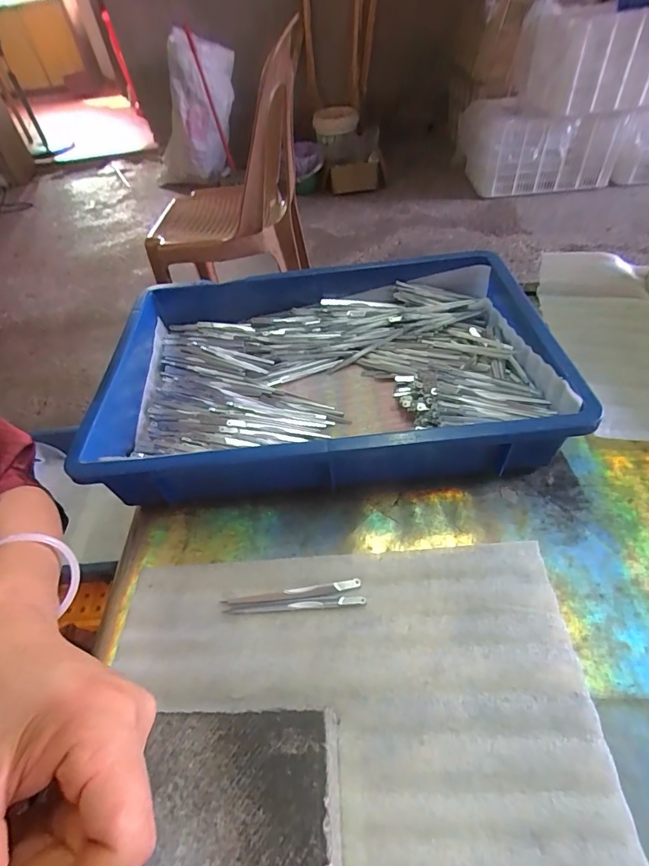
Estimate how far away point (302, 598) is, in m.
0.328
